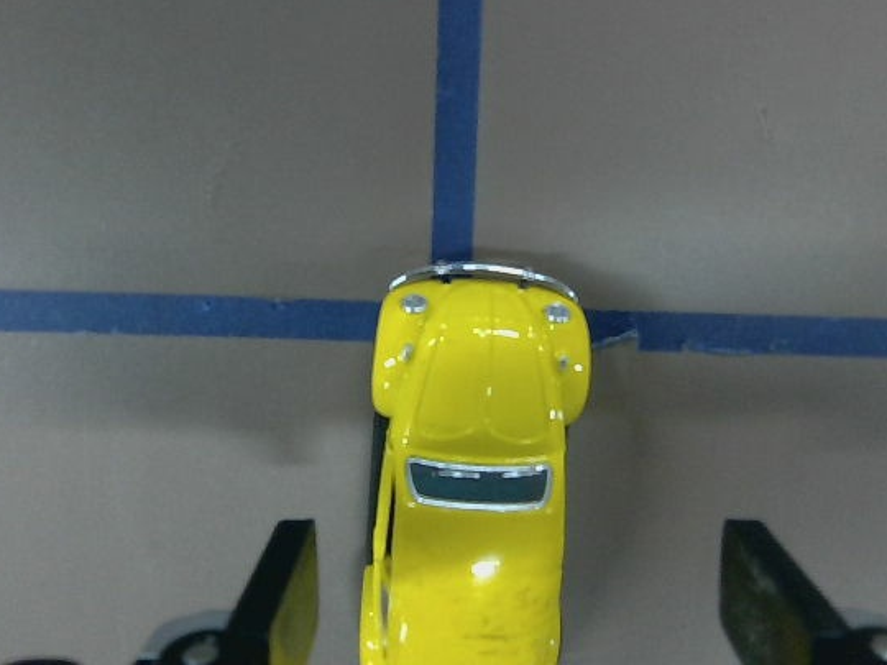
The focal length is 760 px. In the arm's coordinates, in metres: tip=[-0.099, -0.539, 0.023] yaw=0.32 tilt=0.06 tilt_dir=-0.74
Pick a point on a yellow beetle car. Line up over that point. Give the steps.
Yellow beetle car: pixel (482, 343)
Where the gripper would land: (514, 546)
Error right in the image ~ -0.008 m
Error up in the image ~ 0.044 m
Image right, in the arm's axes = (cos(yaw), sin(yaw)) = (cos(0.32), sin(0.32)) = (0.949, 0.315)
Image up, in the arm's axes = (-sin(yaw), cos(yaw)) = (-0.315, 0.949)
Move = error right * image right + error up * image up = -0.008 * (0.949, 0.315) + 0.044 * (-0.315, 0.949) = (-0.021, 0.039) m
Goal = tip + move = (-0.099, -0.539) + (-0.021, 0.039) = (-0.120, -0.500) m
Length of the move = sqrt((-0.021)**2 + 0.039**2) = 0.044 m
Lined up before moving (within 0.02 m)? 0.044 >= 0.02, so no
